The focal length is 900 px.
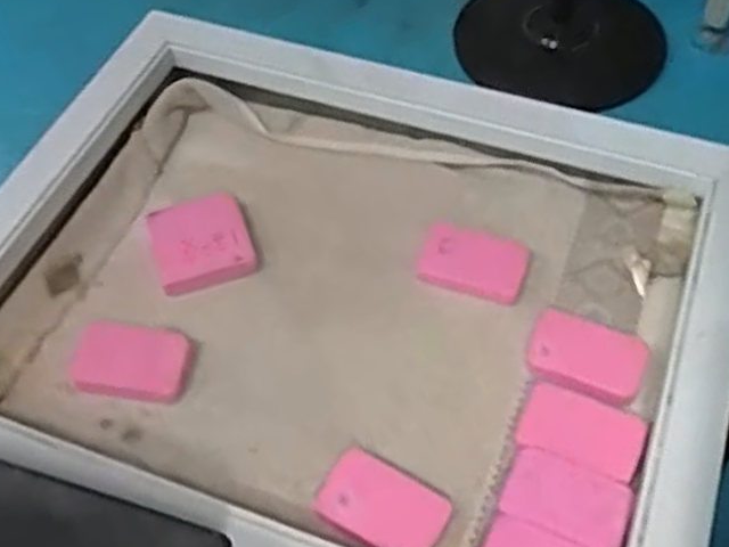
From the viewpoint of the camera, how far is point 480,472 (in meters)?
0.540

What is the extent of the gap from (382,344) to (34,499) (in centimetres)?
25.5

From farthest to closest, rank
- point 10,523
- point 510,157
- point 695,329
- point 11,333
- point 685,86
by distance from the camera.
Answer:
point 685,86, point 510,157, point 11,333, point 695,329, point 10,523

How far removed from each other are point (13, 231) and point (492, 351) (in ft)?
1.117

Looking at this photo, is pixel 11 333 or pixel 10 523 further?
pixel 11 333

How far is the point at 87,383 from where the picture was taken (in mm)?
586

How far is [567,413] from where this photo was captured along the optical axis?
21.84 inches

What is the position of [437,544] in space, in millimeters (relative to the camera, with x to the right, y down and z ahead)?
(42, 155, 517)

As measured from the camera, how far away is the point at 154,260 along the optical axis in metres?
0.640

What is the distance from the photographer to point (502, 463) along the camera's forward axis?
54.1 centimetres

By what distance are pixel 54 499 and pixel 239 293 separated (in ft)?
0.797

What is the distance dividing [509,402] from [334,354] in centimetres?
12.0

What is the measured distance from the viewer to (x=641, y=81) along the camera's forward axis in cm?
151.6

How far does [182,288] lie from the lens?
24.89 inches

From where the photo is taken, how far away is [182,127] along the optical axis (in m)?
0.728

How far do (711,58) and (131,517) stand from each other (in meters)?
1.498

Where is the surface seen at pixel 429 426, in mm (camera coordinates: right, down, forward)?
(41, 96, 562)

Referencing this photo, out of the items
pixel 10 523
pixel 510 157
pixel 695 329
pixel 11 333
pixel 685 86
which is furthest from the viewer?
pixel 685 86

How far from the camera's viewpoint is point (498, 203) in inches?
26.10

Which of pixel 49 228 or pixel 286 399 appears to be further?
pixel 49 228

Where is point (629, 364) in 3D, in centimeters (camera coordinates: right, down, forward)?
(17.1, 5.8, 57.9)

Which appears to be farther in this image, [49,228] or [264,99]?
[264,99]

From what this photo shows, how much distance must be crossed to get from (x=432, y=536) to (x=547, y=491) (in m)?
0.072
